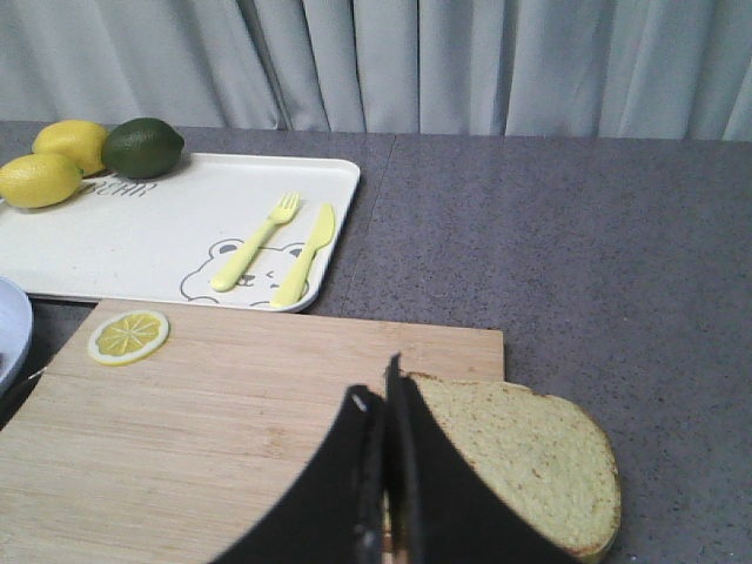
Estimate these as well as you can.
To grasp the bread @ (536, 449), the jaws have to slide right.
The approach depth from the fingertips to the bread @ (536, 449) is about 18.0 centimetres.
